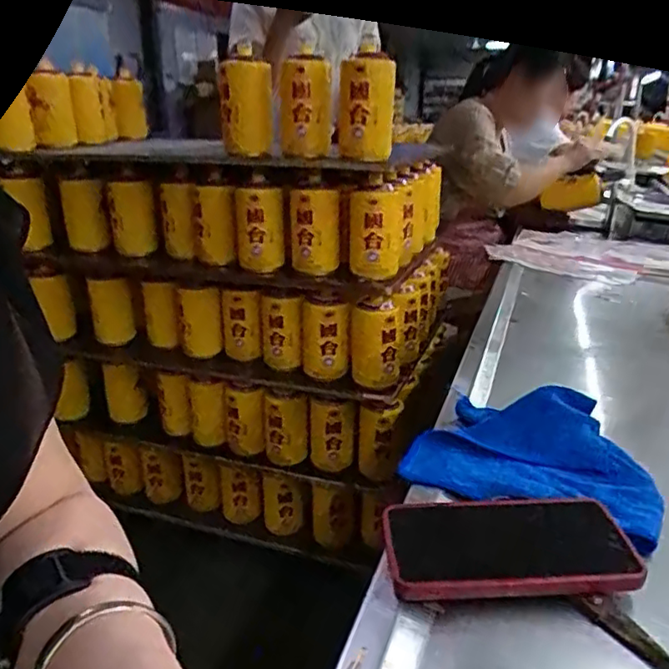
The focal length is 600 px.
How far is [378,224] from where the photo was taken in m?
0.961

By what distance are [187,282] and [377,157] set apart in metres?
0.482

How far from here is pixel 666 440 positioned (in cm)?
126.8

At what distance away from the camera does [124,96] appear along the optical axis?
156.8cm

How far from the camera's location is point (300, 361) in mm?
1126

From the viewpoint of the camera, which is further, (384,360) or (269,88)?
(384,360)

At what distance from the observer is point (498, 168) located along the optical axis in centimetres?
138.4

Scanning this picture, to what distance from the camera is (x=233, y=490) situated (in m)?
1.315

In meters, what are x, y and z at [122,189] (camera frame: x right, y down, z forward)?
(-0.416, -0.284, 1.167)

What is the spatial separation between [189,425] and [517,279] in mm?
751

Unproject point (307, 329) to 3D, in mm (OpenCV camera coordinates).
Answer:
(-50, -8, 1100)

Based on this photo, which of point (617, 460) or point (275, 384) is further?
point (275, 384)

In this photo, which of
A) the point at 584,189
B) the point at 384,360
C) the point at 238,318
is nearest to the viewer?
the point at 384,360

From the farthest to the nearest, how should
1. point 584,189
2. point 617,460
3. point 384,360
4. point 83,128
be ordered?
point 584,189
point 83,128
point 384,360
point 617,460

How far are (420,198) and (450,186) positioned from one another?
1.617ft

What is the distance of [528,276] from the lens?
45.49 inches

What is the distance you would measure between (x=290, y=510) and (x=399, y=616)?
3.055ft

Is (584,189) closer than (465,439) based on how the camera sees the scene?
No

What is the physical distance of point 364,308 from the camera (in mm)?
1055

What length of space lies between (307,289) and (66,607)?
0.846 metres

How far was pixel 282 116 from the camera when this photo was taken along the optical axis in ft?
3.202

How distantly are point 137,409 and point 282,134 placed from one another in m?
0.708

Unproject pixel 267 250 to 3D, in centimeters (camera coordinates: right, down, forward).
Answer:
(-11.9, -14.8, 105.4)
